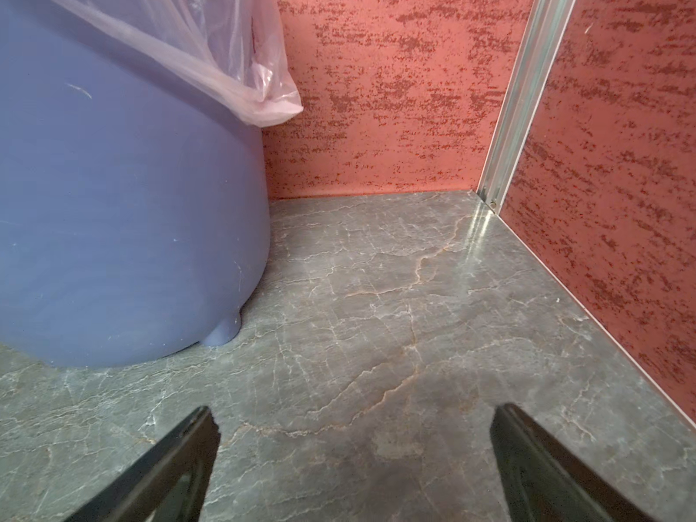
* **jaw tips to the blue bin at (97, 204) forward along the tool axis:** 2.6 inches
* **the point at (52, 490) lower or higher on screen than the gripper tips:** Lower
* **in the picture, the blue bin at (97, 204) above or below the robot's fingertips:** Above
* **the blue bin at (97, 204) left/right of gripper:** Left
